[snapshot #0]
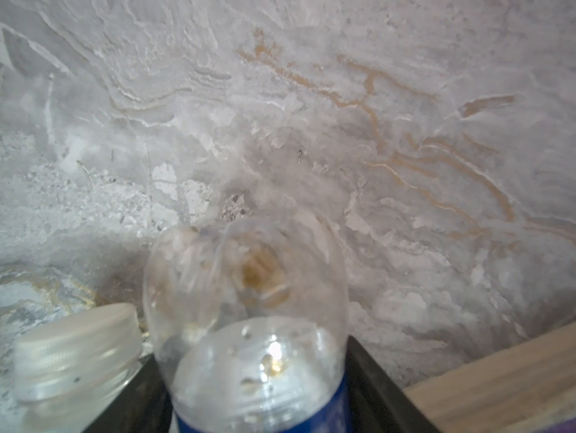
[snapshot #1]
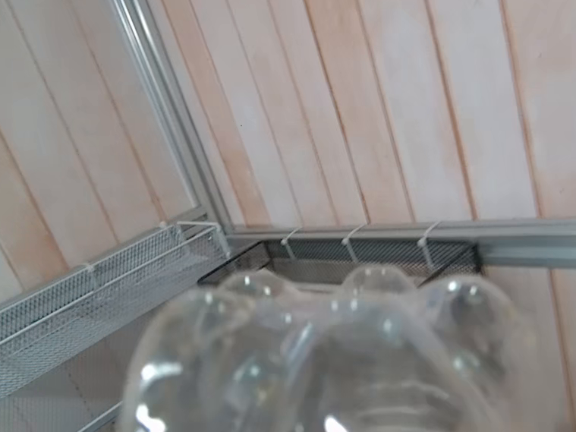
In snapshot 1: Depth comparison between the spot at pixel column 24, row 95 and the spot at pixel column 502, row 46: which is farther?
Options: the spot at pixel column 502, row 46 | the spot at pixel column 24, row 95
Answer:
the spot at pixel column 24, row 95
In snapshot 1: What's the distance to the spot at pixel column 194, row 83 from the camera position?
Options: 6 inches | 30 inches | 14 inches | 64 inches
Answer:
30 inches
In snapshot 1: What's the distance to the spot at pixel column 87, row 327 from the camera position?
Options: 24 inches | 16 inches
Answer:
24 inches
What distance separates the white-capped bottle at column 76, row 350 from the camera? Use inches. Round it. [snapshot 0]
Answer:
3 inches.
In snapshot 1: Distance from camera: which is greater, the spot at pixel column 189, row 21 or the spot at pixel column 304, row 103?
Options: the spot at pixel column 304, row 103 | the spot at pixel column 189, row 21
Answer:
the spot at pixel column 189, row 21
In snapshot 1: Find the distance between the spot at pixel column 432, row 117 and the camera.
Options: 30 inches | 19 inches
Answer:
19 inches
